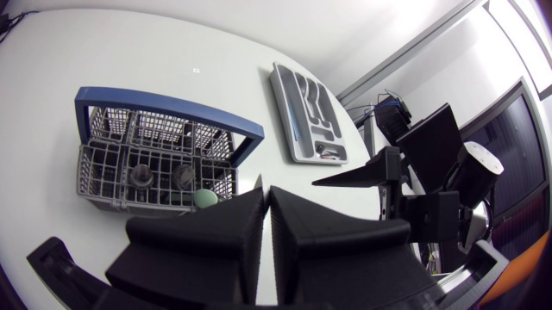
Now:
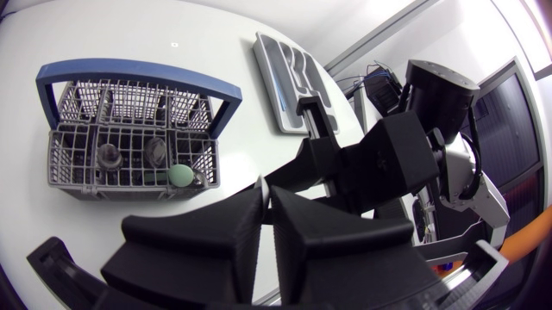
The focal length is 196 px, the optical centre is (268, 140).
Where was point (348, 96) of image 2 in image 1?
[359, 125]
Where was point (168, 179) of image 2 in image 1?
[193, 201]
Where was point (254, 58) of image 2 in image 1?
[270, 87]
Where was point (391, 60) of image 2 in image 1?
[401, 89]
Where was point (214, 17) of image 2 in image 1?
[233, 45]
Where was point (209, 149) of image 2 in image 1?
[229, 176]
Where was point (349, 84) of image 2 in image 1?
[360, 113]
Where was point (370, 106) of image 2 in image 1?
[379, 134]
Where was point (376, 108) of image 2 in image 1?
[385, 136]
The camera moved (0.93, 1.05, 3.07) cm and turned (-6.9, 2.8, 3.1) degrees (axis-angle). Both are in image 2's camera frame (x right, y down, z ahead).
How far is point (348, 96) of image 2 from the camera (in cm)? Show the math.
Match in image 1: (359, 125)
Lens distortion: too large to triangulate
Depth: about 145.7 cm
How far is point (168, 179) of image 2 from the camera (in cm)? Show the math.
Match in image 1: (193, 201)
Lens distortion: too large to triangulate
Depth: about 19.3 cm
